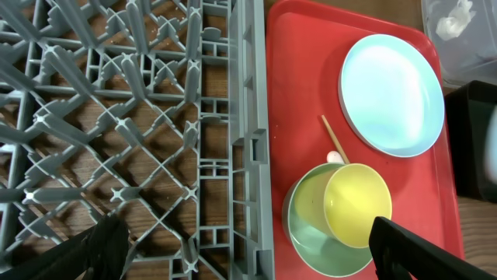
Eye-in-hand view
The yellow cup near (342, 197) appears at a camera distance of 25 centimeters.
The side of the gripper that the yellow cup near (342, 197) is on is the right.
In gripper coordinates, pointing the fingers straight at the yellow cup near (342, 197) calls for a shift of 9 centimeters right and 9 centimeters down.
